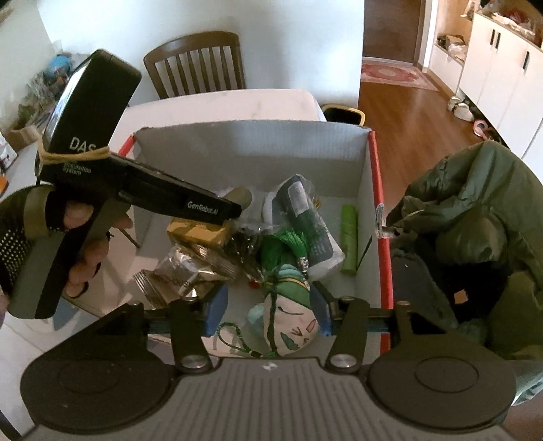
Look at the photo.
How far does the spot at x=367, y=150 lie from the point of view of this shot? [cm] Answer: 22.1 centimeters.
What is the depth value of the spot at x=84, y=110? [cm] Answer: 10.1 centimeters.
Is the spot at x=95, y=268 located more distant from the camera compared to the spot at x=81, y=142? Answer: Yep.
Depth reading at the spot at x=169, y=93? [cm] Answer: 91.0 centimeters.
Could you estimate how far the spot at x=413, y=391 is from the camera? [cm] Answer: 4.3 centimeters.
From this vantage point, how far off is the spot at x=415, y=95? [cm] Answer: 156.7 centimeters.
